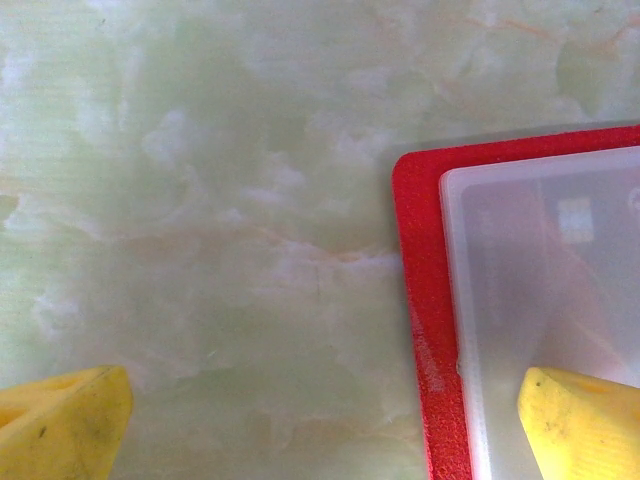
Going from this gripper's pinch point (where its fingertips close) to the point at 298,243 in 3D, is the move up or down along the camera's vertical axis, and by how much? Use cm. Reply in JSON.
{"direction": "up", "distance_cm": 2.9}

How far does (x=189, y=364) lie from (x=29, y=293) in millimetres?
45

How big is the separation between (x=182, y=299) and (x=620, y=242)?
114 millimetres

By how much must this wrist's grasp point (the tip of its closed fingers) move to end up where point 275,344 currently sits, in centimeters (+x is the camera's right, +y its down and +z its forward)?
(-1.2, -0.3, 0.5)

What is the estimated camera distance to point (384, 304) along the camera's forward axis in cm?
10.1

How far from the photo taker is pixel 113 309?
0.328 ft

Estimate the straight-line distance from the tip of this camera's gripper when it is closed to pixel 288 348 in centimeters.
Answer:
1.1

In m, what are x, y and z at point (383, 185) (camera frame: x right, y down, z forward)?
(0.017, -0.014, 0.103)

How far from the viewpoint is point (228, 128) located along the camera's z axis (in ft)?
0.336

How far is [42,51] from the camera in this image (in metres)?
0.102

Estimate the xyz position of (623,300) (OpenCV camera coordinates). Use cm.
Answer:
(7.9, 1.6, 10.1)

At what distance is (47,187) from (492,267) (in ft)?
0.384

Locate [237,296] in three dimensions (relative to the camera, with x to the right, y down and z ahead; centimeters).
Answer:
(-2.1, 1.5, 10.1)

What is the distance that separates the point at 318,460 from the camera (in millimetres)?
100

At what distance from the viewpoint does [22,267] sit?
10.0cm

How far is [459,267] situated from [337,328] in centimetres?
3.5

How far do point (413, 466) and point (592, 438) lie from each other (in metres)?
0.045

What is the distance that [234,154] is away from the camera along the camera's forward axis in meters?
0.102

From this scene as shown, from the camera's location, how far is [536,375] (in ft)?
0.288

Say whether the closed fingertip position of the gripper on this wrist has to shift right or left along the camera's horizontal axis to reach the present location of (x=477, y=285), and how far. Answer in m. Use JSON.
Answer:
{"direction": "right", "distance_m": 0.040}

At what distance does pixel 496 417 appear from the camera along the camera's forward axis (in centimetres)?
10.1
